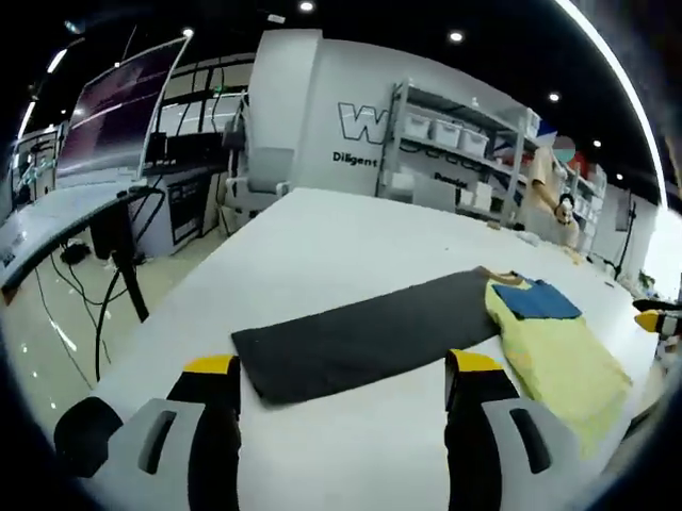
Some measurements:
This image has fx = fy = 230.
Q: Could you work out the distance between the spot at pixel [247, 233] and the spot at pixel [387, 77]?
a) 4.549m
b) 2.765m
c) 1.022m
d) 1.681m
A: b
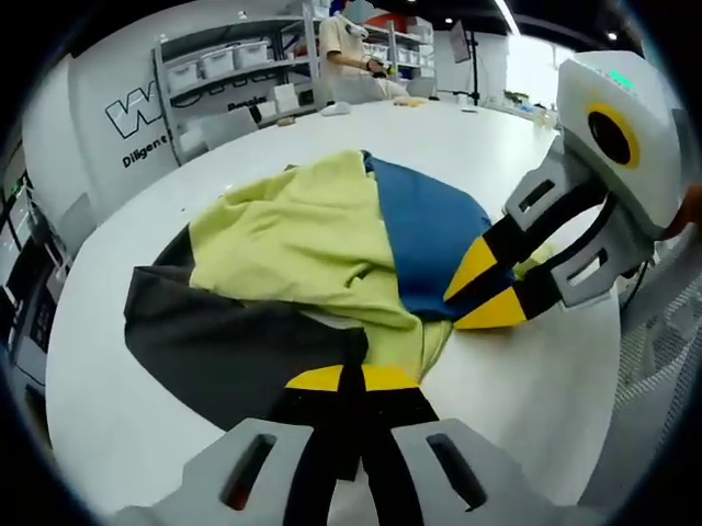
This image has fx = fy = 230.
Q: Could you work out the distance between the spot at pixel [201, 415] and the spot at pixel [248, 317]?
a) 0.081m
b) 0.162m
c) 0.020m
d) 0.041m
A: a
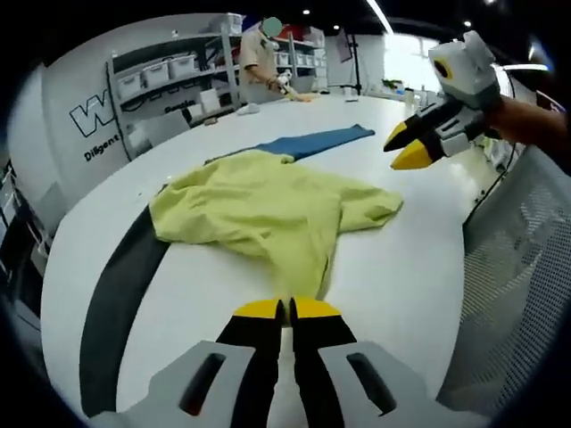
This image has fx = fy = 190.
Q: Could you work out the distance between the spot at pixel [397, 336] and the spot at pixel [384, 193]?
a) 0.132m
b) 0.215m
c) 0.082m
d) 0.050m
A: a
